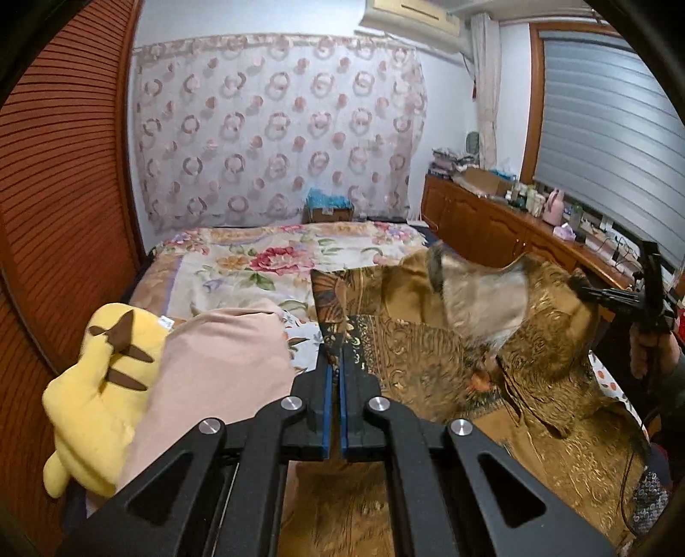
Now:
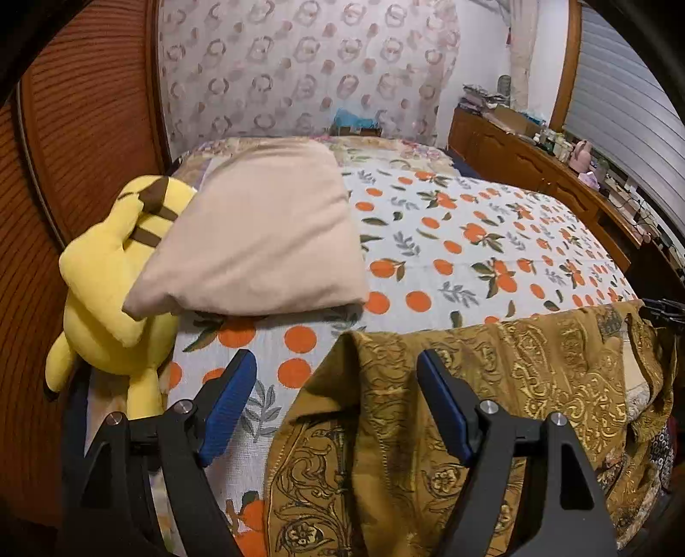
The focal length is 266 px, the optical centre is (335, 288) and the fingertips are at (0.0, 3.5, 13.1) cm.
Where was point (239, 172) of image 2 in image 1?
[191, 366]
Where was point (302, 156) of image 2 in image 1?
[251, 345]
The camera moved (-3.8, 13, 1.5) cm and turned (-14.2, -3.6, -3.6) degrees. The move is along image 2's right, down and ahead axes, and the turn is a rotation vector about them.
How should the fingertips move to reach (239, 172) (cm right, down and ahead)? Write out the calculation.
Match in image 1: (191, 366)
Lens distortion: too large to triangulate
Estimated depth: about 24.4 cm
Right of the camera: about -10.0 cm
Down from the camera: about -12.1 cm
From the fingertips = (right, down, depth) - fingertips = (-10.0, -12.1, 24.4) - (0.0, 3.5, 13.1) = (-10.0, -15.6, 11.3) cm
Between the fingers? no
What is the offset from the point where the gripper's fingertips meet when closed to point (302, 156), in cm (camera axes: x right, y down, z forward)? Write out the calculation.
Match in image 1: (251, 345)
Lens distortion: too large to triangulate
Estimated depth: about 26.4 cm
Right of the camera: about -3.6 cm
Down from the camera: about -14.5 cm
From the fingertips = (right, down, depth) - fingertips = (-3.6, -14.5, 26.4) - (0.0, 3.5, 13.1) = (-3.6, -18.0, 13.3) cm
Between the fingers? no
